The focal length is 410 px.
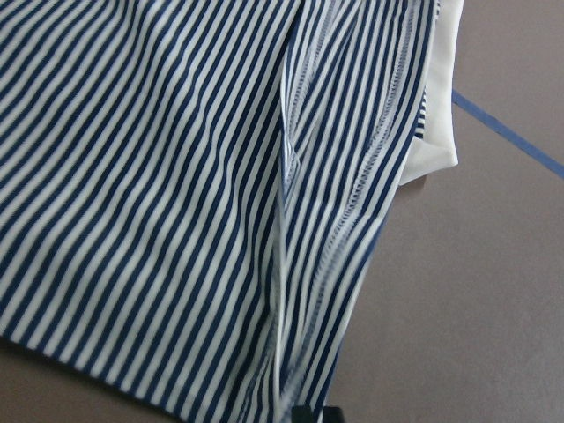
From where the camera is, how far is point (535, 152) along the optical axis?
27.7 cm

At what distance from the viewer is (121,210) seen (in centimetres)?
17.7

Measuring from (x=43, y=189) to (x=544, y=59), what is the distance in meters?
0.35

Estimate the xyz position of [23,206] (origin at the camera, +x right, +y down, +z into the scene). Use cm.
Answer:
(-10.6, -0.1, 16.6)

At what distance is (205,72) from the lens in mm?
212

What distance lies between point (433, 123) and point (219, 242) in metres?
0.15

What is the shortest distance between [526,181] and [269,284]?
19.1 cm

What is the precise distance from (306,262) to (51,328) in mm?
108

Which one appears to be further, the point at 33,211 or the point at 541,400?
the point at 541,400

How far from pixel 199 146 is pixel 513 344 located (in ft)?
0.65

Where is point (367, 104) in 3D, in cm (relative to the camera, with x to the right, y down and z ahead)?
(4.8, -6.0, 23.0)

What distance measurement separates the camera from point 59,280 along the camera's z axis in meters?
0.16

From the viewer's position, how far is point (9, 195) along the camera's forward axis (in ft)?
0.55

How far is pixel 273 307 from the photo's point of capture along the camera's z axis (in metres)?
0.18

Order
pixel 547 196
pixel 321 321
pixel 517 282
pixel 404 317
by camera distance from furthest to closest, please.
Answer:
pixel 547 196 > pixel 517 282 > pixel 404 317 > pixel 321 321

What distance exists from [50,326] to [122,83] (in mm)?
115

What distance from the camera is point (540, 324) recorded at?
23.1 centimetres

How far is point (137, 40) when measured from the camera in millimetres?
205

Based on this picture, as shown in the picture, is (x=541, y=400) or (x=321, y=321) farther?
(x=541, y=400)

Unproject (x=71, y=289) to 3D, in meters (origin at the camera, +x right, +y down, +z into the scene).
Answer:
(-0.084, 0.032, 0.162)

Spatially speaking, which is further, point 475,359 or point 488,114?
point 488,114

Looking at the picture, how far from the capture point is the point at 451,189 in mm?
245

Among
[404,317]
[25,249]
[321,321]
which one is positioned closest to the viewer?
[25,249]
